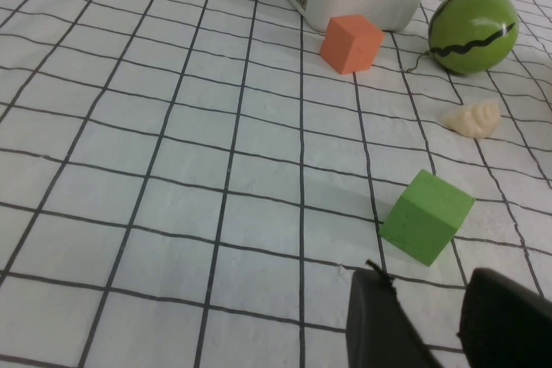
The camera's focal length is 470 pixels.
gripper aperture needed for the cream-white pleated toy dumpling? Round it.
Something like 3 centimetres.
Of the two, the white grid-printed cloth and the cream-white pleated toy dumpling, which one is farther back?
The cream-white pleated toy dumpling, I'd say.
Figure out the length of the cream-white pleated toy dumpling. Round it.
Looks like 4 centimetres.
